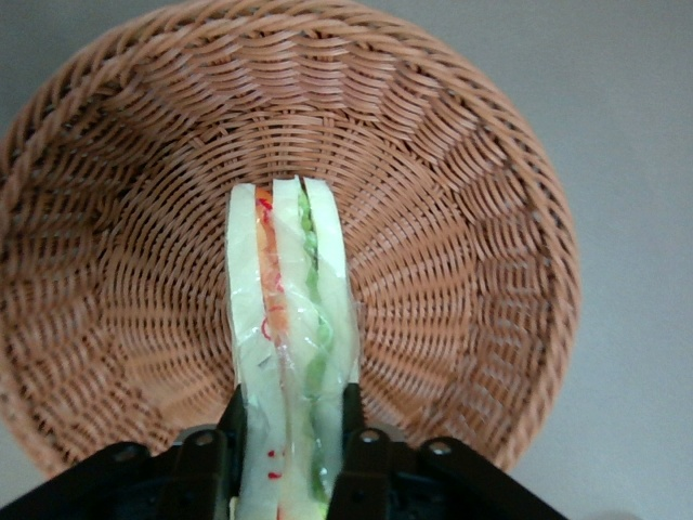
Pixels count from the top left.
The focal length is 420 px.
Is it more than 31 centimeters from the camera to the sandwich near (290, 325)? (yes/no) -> No
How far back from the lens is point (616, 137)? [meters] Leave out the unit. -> 0.241
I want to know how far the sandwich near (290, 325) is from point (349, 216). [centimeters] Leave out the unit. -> 9.8
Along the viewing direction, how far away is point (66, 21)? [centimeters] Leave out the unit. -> 21.6
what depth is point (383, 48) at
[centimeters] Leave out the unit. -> 17.5
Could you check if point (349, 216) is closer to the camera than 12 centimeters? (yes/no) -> No
